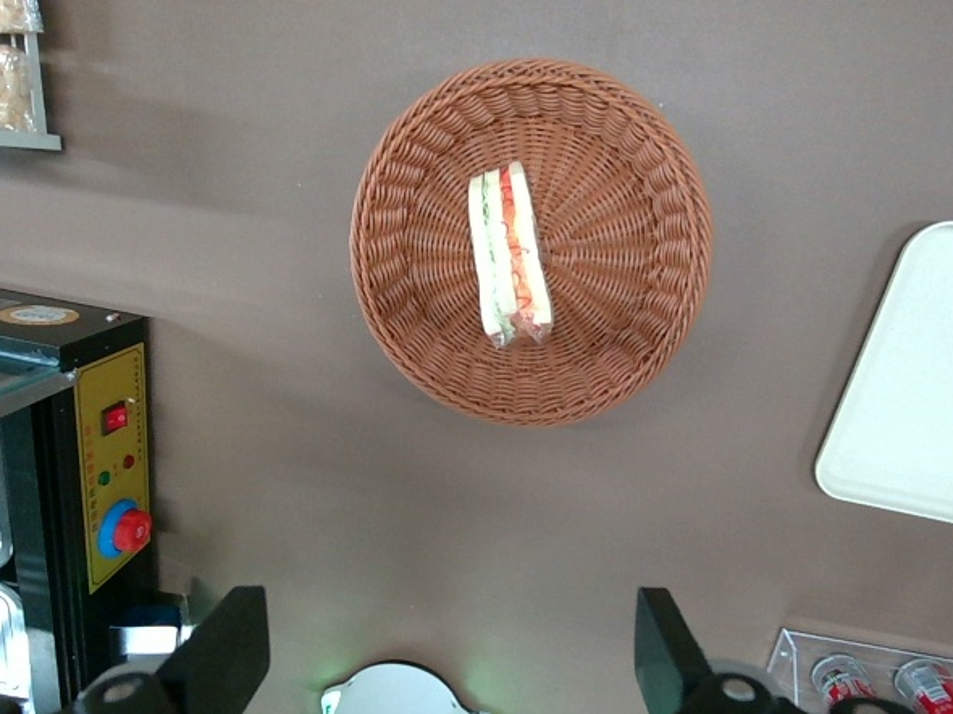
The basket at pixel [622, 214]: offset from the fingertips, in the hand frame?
11.6 cm to the right, 14.4 cm up, 40.1 cm forward
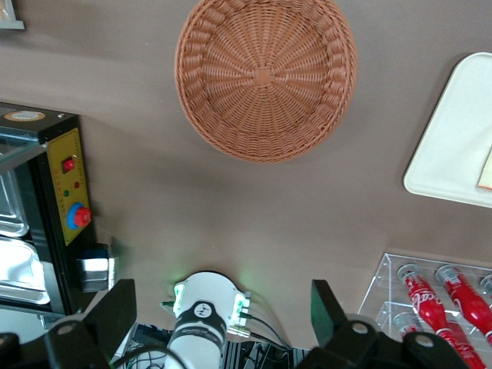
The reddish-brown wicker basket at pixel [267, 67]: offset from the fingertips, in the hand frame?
4.7 cm to the right, 20.1 cm up, 39.1 cm forward
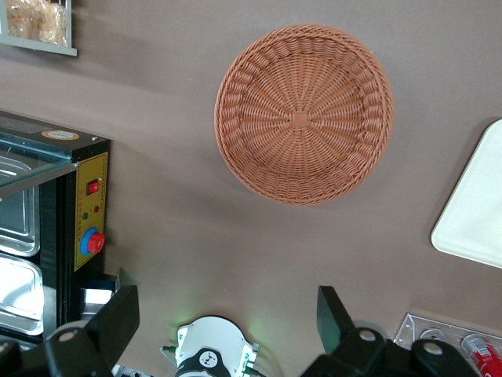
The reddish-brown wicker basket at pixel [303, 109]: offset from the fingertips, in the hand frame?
10.5 cm to the right, 13.5 cm up, 40.5 cm forward
